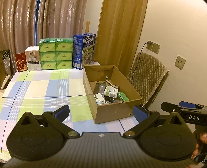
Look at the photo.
Q1. From this vantage point, how far off is the spot at pixel x=74, y=104? Answer in centimeters. Just the number.
A1. 49.0

Q2. How far is the checked tablecloth seen at x=38, y=88 away from the spot at pixel x=139, y=128? Answer in centimeters. Just the number.
A2. 63.8

Q3. distance camera the spot at pixel x=139, y=128
Answer in centimeters. Just the number.
A3. 6.6

Q4. From where this photo was taken, how far away is the open cardboard box seen at x=111, y=111? Answer in centimeters. Just the number.
A4. 38.7

Q5. Depth estimate for the white carton seen at x=111, y=92, please. Answer in centimeters. Just the number.
A5. 52.8

Q6. how far the white carton seen at x=111, y=92 from the open cardboard box seen at x=111, y=111
Answer in centimeters. Just the number.
A6. 15.7

